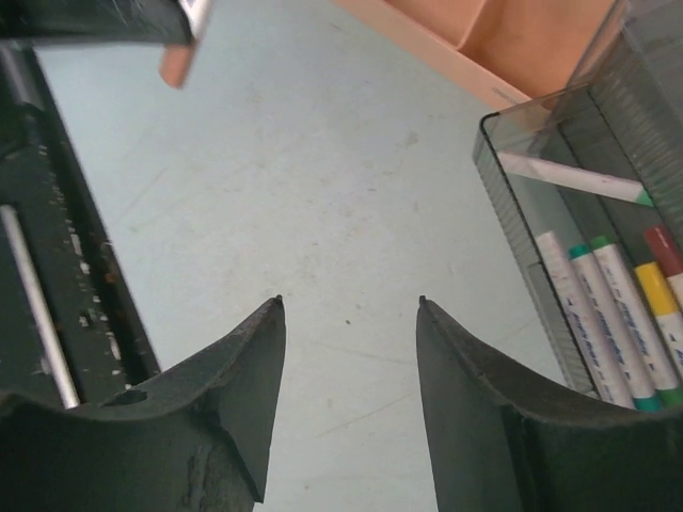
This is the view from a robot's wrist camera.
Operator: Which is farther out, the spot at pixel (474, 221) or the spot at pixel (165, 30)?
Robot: The more distant is the spot at pixel (474, 221).
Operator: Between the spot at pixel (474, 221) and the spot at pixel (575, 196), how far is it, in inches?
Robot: Just about 3 in.
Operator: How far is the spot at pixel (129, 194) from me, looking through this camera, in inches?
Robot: That's 16 in.
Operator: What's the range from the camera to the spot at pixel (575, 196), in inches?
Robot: Around 12 in.
